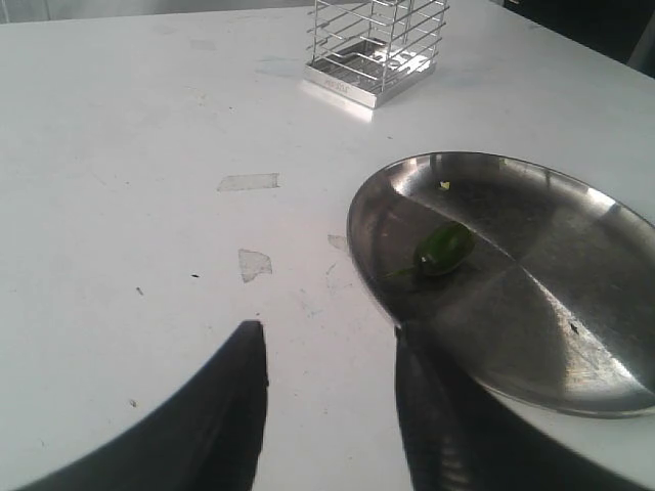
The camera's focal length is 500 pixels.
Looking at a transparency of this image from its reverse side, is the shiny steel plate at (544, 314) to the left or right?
left
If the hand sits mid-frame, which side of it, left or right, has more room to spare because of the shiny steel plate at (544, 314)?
left
